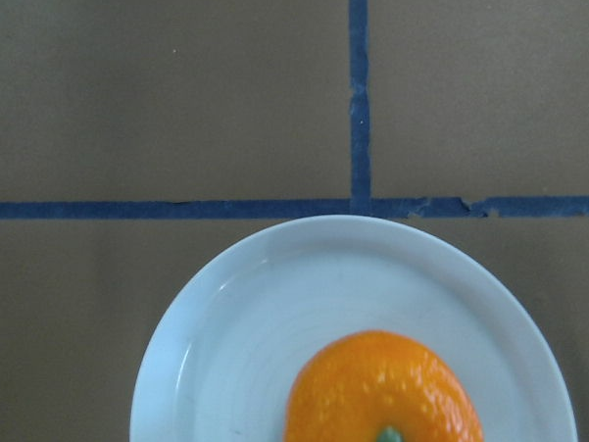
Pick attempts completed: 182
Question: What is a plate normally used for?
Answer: A plate is normally used for serving or holding food.

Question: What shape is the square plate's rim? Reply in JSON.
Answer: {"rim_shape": "round", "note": "the plate is not square"}

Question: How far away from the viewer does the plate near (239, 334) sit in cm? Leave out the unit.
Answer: 21.9

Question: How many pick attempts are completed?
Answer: 182 pick attempts have been completed.

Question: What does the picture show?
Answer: A round orange item with a green spot sits on a white plate, on a brownish-grey surface marked with blue lines.

